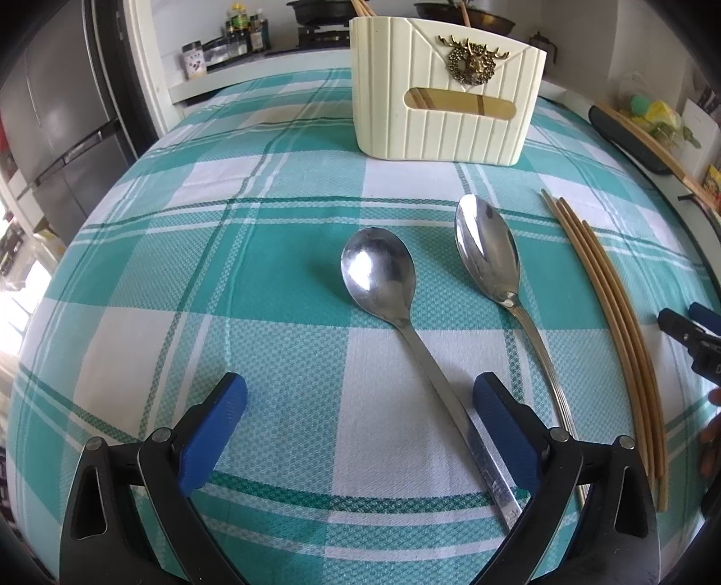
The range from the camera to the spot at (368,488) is 3.4 in.
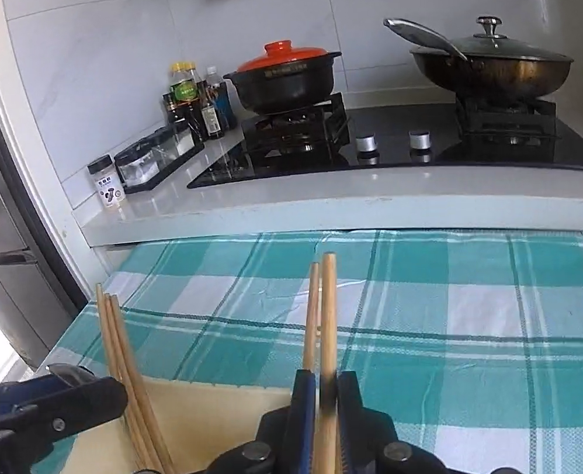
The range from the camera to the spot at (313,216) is 19.4 in.
